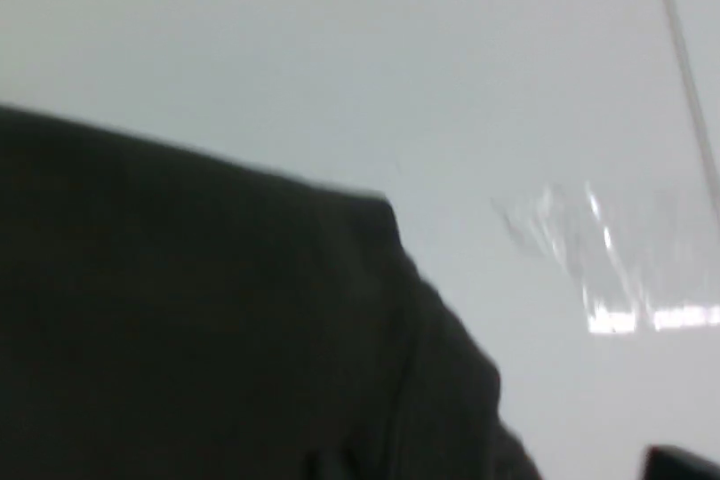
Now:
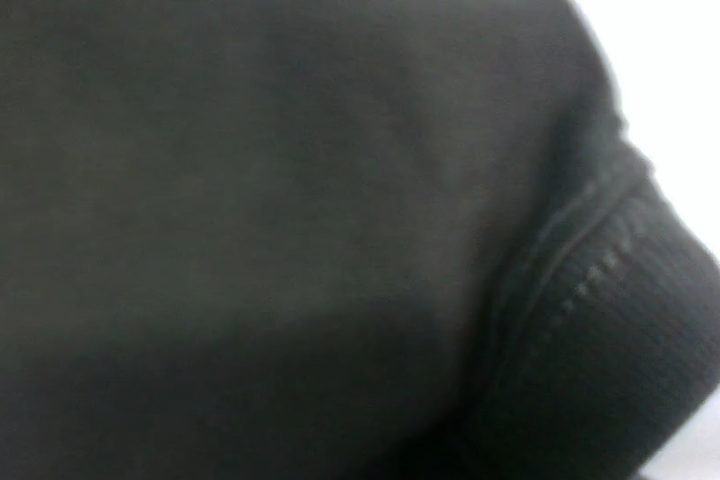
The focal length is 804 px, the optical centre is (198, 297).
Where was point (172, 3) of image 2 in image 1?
[182, 183]
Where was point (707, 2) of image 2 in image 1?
[445, 191]
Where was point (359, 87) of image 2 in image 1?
[277, 225]
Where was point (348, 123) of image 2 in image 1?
[272, 242]
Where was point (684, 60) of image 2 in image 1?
[437, 218]
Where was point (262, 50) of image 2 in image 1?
[229, 207]
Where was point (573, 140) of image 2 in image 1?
[380, 251]
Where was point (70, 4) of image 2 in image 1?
[130, 182]
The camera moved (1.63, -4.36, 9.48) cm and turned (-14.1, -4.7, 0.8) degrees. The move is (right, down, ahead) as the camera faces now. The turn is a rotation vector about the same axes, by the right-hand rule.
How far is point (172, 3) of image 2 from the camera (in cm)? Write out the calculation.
In image 1: (182, 183)
Lens distortion: small
With the camera's turn undone = (182, 183) rotated by (14.1, 4.7, -0.8) degrees = (246, -31)
Disparity in x = 246 - 172 = 74 px
Pixels from centre = 246 - 198 = 48 px
Depth = (focal length * move right - pixels from centre * move ahead) / disparity = (804 * 1.63 - 48 * 9.48) / 74 = (1310.52 - 455.04) / 74 = 855.48 / 74 = 11.6 cm
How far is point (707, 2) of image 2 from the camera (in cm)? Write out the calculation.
In image 1: (445, 191)
Lens distortion: small
With the camera's turn undone = (445, 191) rotated by (14.1, 4.7, -0.8) degrees = (536, -33)
Disparity in x = 536 - 707 = -171 px
Pixels from centre = 536 - 198 = 338 px
Depth = (focal length * move right - pixels from centre * move ahead) / disparity = (804 * 1.63 - 338 * 9.48) / (-171) = (1310.52 - 3204.24) / (-171) = -1893.72 / (-171) = 11.1 cm
